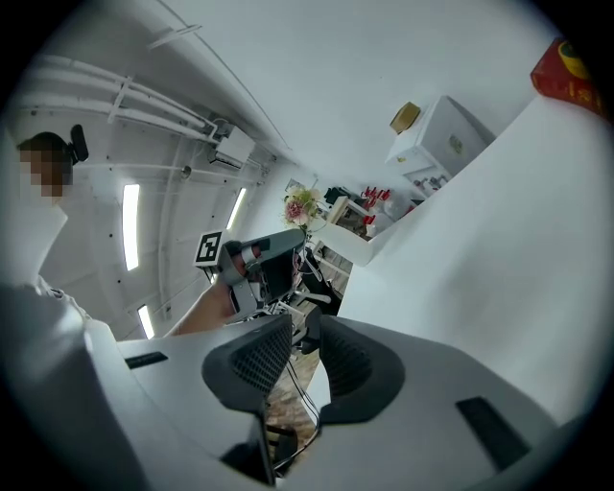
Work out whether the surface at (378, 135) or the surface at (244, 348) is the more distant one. surface at (378, 135)
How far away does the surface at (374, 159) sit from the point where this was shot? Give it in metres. 1.28
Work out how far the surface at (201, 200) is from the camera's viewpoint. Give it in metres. 3.22
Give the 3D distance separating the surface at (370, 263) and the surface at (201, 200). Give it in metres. 4.17
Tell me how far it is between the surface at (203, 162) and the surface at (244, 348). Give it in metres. 3.53
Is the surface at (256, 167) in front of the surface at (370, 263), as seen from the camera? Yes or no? no
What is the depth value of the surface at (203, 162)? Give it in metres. 2.38
